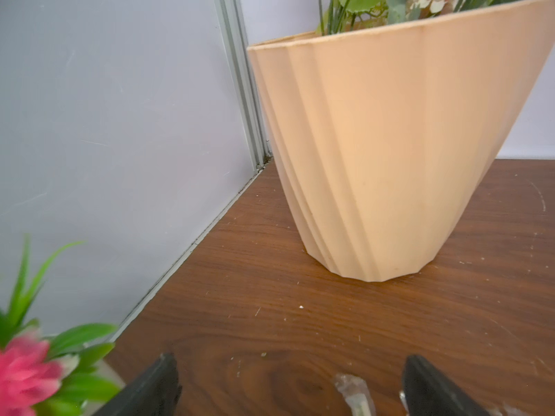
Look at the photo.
How far sideways must you move the gripper to be aligned with the ribbed peach flower pot at (388, 162) in centimetres? Count right as positive.
Answer:
6.2
In the wrist camera, up or down from the end effector centerline, how far is the ribbed peach flower pot at (388, 162) in centimetres? Count down as positive.
Answer:
-5.5
Could you estimate how far the ribbed peach flower pot at (388, 162) is from the camera in centimetres?
Answer:
14.5
